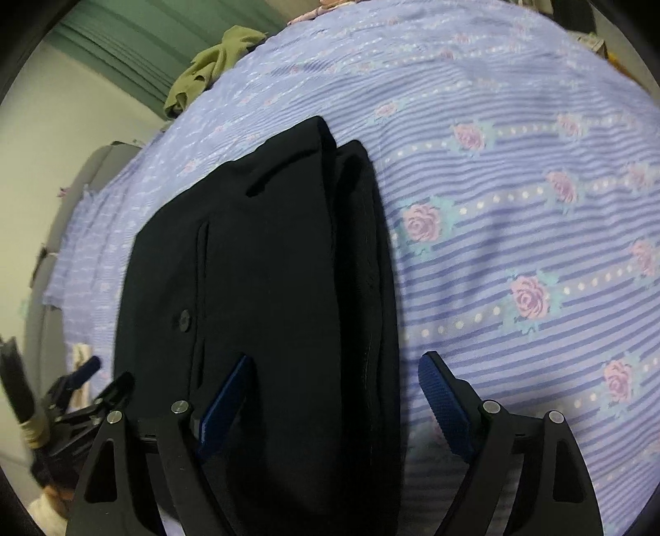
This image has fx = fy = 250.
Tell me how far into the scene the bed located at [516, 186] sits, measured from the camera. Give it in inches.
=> 4.0 in.
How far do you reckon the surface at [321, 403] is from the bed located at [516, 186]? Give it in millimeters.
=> 142 mm.
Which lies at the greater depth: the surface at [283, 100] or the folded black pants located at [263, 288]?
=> The surface at [283, 100].
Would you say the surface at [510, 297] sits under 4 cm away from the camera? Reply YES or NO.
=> NO.
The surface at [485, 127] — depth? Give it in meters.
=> 0.120 m.
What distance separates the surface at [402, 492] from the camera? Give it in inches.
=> 3.3 in.
